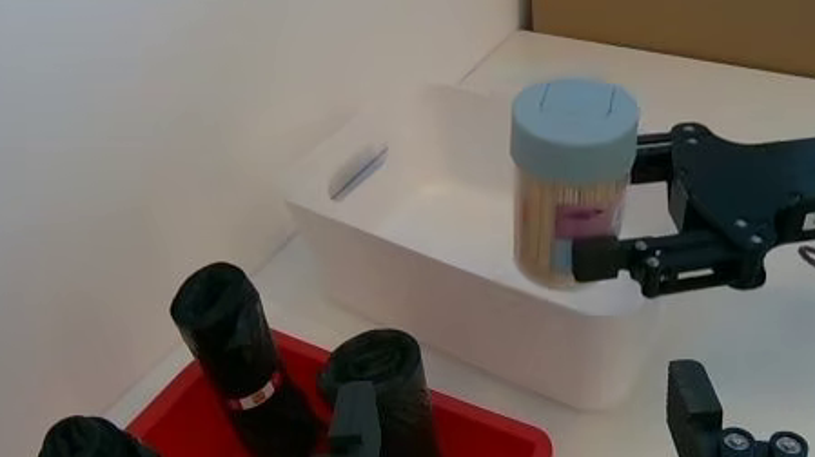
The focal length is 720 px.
teleop here, will the lid at (x=572, y=126) fit between the pads at 4.1 inches open?
Yes.
which of the white box and the lid at (x=572, y=126) does the camera see from farther away
Reply in plain English.
The more distant is the white box.
